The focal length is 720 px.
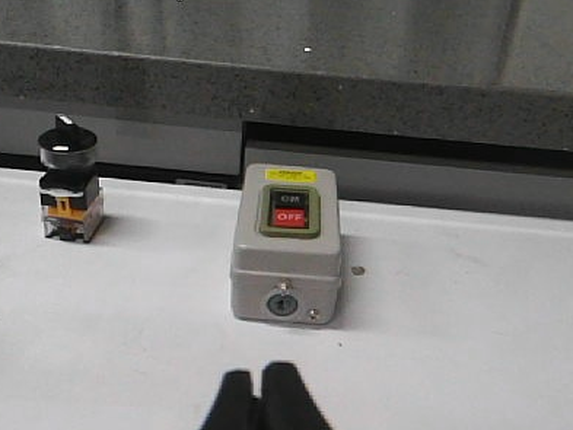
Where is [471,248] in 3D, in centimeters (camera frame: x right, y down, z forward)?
(12.1, 2.2, 47.9)

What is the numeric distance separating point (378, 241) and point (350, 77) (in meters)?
0.108

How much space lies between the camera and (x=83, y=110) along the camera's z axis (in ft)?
1.626

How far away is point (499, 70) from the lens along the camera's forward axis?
50.2cm

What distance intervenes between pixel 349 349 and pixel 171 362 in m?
0.093

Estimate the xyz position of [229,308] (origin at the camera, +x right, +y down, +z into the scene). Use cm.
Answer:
(-3.2, 5.2, 40.0)

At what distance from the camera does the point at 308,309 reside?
38.4 centimetres

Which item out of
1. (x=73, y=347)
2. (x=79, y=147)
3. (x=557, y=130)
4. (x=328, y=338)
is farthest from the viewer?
(x=557, y=130)

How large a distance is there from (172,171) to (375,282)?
0.182m

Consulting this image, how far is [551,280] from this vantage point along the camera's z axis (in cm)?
45.4

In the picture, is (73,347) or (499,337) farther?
(499,337)

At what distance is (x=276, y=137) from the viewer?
1.680 ft

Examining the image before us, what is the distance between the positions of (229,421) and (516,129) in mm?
425

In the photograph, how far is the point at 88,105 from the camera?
1.613 feet

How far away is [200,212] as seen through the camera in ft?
1.613

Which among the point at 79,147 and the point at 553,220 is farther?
the point at 553,220

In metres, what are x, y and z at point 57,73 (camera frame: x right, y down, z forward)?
(-0.153, -0.095, 0.478)

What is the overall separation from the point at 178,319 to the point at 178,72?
17.5cm

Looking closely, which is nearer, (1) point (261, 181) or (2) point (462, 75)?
(1) point (261, 181)

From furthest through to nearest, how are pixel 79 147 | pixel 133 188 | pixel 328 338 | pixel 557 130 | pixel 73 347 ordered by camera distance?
pixel 133 188 → pixel 557 130 → pixel 79 147 → pixel 328 338 → pixel 73 347

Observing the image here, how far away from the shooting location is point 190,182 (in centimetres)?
53.2

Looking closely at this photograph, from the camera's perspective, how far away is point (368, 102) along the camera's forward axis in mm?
476

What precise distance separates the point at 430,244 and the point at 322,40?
0.569 ft
